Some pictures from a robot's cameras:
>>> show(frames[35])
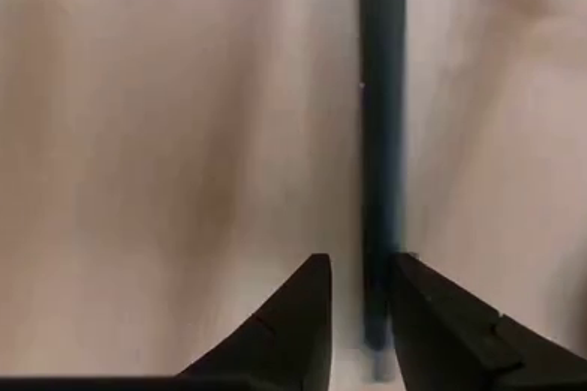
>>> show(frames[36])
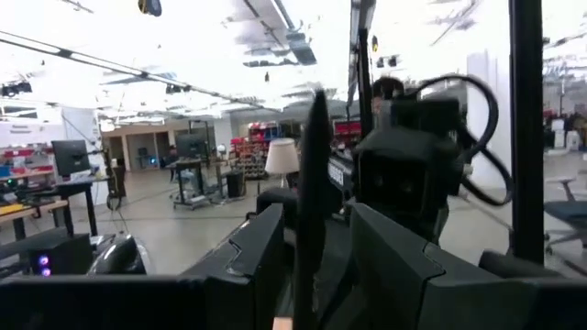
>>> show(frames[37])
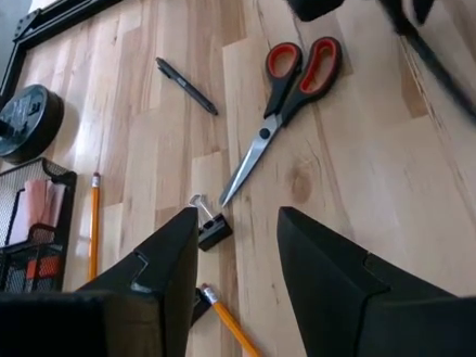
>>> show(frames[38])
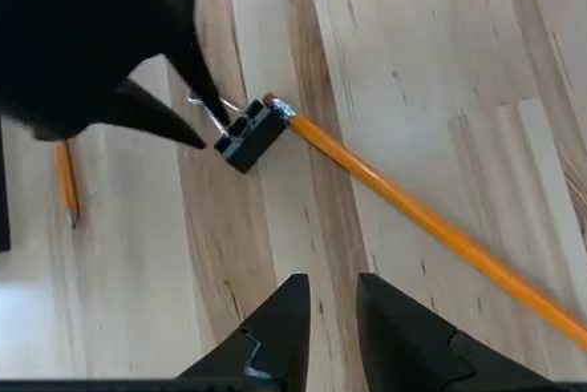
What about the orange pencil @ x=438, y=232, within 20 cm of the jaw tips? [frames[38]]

Yes

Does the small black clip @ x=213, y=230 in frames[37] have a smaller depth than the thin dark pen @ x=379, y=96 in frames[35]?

No

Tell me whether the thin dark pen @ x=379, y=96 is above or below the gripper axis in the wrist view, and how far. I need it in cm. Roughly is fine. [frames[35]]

Up: 4 cm

